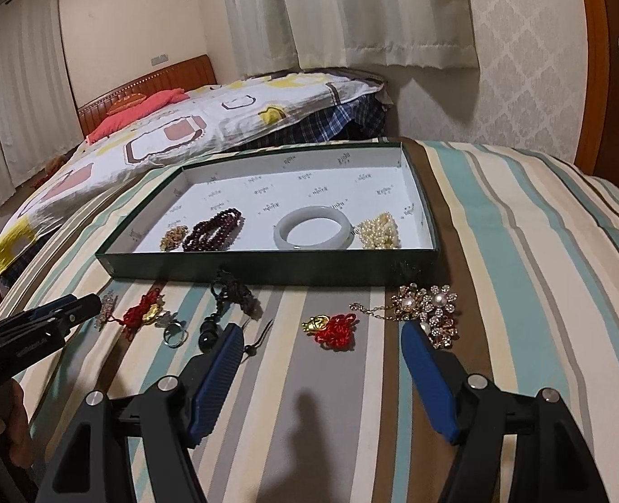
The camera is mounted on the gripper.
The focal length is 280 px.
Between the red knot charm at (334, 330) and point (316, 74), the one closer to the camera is the red knot charm at (334, 330).
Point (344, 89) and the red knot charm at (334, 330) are 921mm apart.
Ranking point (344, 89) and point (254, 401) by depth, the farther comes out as point (344, 89).
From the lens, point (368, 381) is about 143mm away.
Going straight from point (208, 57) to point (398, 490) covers 3093mm.
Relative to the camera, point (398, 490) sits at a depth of 91mm.
